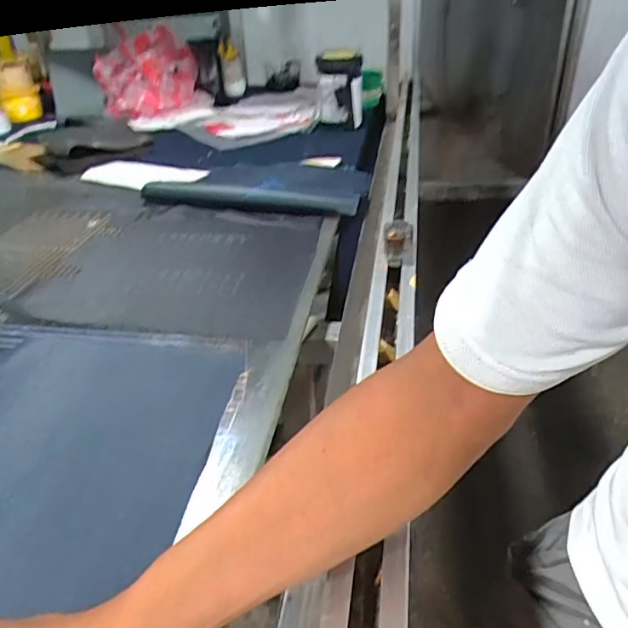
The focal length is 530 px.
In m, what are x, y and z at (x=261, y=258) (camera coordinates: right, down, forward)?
(-0.076, -0.081, 0.770)

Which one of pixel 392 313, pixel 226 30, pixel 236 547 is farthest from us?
pixel 226 30

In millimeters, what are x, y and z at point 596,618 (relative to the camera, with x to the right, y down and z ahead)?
(245, 264, 462)

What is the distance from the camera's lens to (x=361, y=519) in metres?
0.29

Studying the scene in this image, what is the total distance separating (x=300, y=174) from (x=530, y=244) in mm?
761

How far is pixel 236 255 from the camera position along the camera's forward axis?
760mm

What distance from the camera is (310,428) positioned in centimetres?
31.0

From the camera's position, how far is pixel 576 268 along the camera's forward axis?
220 mm

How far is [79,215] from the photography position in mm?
877

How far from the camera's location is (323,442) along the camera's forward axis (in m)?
0.29

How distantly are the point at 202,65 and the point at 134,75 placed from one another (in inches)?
6.10

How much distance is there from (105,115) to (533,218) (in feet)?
4.01

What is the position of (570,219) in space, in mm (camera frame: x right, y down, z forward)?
(106, -39, 218)

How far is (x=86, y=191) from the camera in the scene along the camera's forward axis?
36.86 inches

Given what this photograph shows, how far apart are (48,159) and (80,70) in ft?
0.98

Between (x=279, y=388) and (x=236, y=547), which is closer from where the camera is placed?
(x=236, y=547)

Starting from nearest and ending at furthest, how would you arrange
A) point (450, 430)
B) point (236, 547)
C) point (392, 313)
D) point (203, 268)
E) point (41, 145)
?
point (236, 547)
point (450, 430)
point (392, 313)
point (203, 268)
point (41, 145)

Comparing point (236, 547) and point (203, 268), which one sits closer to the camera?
point (236, 547)

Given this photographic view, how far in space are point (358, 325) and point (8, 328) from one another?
409 millimetres

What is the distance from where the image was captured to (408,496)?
29.9cm

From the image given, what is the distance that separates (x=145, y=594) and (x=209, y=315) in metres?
0.51

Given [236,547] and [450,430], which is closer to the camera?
[236,547]

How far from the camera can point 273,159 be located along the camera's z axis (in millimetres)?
1185
